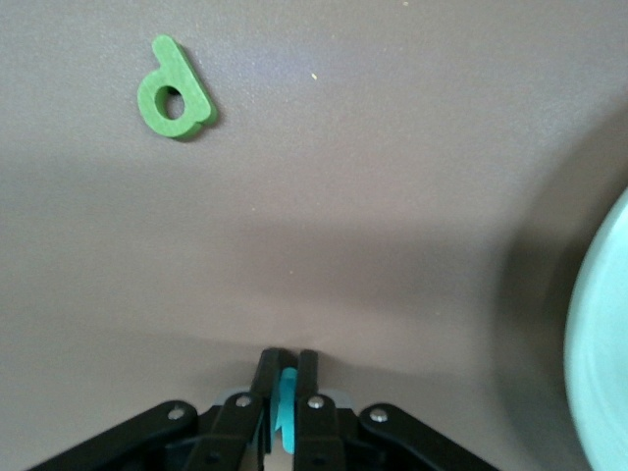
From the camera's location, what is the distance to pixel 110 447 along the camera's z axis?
0.09 metres

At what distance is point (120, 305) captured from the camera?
15.8 centimetres

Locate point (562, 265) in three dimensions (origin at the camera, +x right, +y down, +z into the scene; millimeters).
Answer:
(95, 11, 145)

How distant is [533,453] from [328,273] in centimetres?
11.7

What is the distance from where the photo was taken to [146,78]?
0.440 ft

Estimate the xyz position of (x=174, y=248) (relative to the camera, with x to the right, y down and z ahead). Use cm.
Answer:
(-5.7, 0.5, 15.2)

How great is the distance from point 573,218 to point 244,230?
0.12 metres

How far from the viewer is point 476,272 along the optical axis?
14.7 cm

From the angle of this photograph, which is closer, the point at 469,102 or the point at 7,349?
the point at 469,102

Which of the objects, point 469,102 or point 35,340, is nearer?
point 469,102

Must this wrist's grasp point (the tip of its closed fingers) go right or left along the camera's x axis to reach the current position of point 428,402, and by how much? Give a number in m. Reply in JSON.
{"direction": "right", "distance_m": 0.058}

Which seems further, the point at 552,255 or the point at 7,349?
the point at 7,349

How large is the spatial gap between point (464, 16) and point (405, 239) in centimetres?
8.2

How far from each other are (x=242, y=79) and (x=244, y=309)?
3.51 inches

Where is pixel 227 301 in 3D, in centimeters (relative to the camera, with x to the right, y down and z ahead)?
(-3.6, 2.6, 15.5)

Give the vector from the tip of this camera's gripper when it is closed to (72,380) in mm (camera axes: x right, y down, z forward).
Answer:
(-97, 3, 2)

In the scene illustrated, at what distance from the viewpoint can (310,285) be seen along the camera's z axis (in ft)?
0.50

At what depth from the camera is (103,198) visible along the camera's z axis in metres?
0.15

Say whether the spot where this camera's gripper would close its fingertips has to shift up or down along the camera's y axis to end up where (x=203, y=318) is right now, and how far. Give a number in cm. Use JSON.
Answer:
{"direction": "up", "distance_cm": 2.6}

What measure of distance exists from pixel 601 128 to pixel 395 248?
85 millimetres

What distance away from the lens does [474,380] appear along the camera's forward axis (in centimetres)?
15.5

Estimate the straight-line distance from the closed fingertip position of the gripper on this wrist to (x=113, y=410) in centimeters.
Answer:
8.1

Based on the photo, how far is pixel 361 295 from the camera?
152mm

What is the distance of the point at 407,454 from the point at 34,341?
161 mm

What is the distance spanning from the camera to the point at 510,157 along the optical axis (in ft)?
0.46
